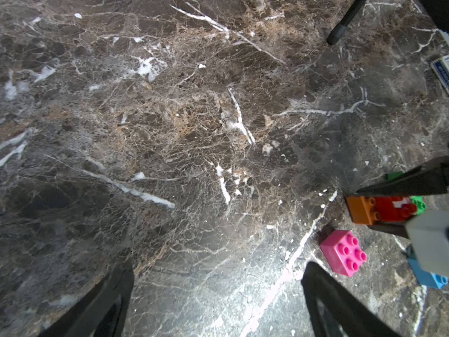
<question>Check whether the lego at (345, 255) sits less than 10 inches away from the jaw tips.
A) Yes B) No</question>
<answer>A) Yes</answer>
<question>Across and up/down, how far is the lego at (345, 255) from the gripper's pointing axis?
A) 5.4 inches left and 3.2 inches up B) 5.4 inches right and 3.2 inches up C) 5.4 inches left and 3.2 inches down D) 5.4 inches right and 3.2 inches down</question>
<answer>D) 5.4 inches right and 3.2 inches down</answer>
